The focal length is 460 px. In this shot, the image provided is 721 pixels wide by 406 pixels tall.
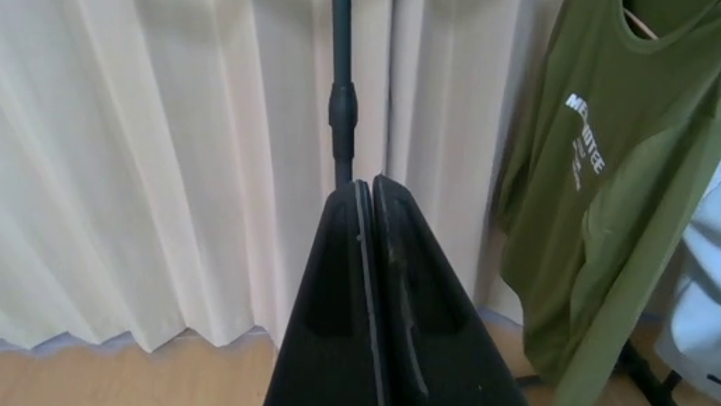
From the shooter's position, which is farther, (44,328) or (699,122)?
(44,328)

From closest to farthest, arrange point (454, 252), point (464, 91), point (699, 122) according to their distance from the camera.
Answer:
point (699, 122)
point (464, 91)
point (454, 252)

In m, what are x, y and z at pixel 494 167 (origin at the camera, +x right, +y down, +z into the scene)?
(0.261, -0.070, 0.913)

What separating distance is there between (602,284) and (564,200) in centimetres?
13.4

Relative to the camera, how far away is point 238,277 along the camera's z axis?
3.509ft

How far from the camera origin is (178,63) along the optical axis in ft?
2.362

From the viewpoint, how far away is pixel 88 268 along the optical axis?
3.230ft

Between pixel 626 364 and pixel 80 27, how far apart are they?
4.480 feet

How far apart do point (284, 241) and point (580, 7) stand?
0.661 metres

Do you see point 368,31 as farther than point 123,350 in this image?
No

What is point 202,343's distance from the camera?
1.212 metres

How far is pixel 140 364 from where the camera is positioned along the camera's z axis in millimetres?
1162

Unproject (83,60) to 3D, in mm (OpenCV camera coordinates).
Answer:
(-449, -231, 717)

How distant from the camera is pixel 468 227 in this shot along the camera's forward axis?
3.331 feet

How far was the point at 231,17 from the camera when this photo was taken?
0.708 m

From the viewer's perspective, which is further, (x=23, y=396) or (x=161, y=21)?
(x=23, y=396)

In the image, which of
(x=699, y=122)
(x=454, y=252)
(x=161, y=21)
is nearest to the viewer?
(x=699, y=122)

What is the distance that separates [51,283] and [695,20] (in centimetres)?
121.0

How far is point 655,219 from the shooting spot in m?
0.481

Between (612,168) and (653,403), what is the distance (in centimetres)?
82.7

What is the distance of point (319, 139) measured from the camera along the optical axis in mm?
870

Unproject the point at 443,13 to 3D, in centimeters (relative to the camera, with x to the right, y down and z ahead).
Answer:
(13.2, -30.7, 75.5)

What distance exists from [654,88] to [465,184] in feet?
1.608
